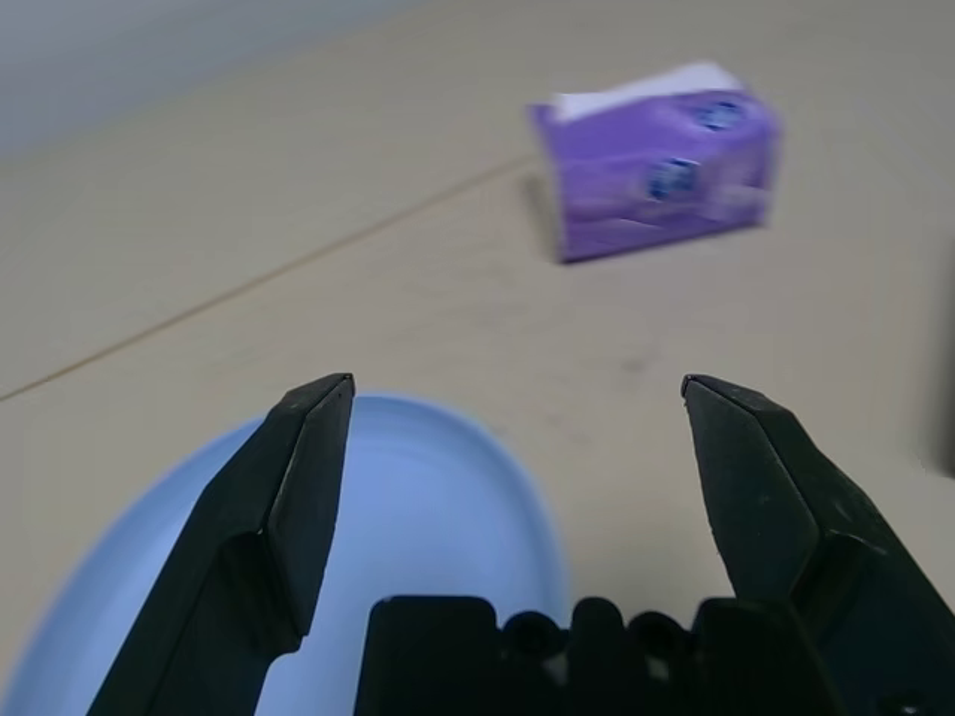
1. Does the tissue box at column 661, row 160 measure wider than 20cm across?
nope
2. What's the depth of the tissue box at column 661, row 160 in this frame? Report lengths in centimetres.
30.0
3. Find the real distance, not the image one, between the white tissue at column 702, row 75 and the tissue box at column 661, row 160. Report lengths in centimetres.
8.4
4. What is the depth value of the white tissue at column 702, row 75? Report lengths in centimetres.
34.0
